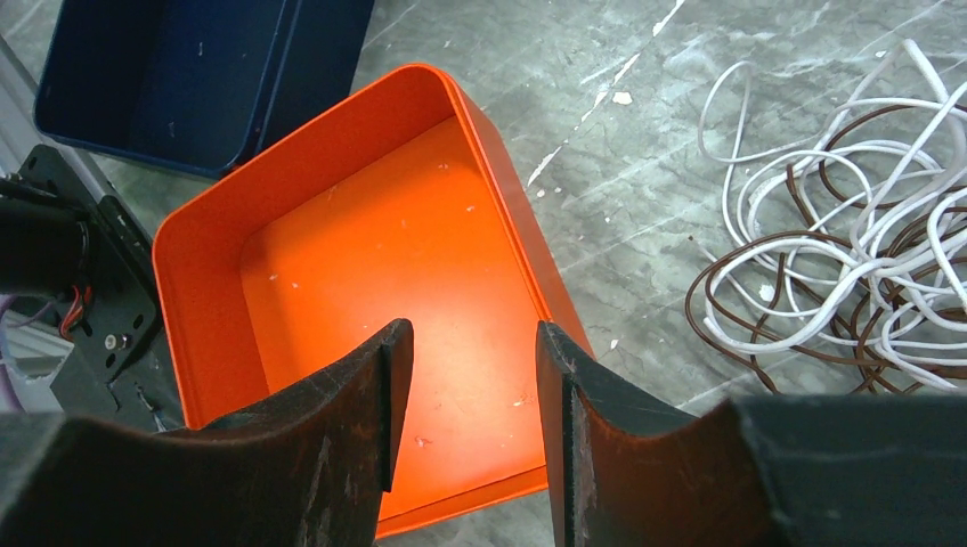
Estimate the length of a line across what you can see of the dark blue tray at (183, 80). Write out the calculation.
Physical size ≈ 19.6 cm
Edge pixels: (39, 88), (349, 88)
Apparent size = 349 - 39 = 310 px
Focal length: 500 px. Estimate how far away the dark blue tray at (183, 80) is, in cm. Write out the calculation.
Depth = focal length * physical size / apparent size = 500 * 19.6 / 310 = 31.6 cm
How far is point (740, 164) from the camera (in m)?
0.22
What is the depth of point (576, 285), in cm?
23.7
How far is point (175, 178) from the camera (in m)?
0.34
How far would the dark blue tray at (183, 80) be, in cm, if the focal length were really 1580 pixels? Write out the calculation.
Depth = focal length * physical size / apparent size = 1580 * 19.6 / 310 = 99.9 cm
